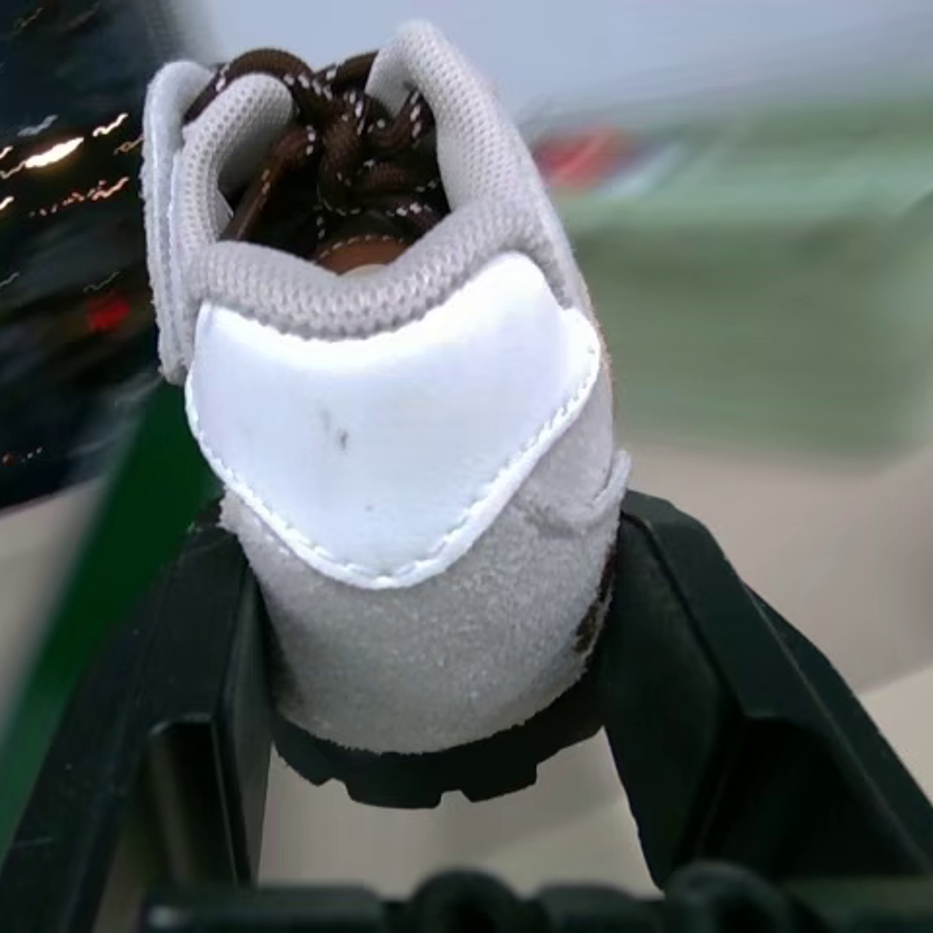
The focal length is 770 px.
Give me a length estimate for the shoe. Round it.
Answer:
9 cm
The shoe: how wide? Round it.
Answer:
4 cm
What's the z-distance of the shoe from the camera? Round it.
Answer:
6 cm
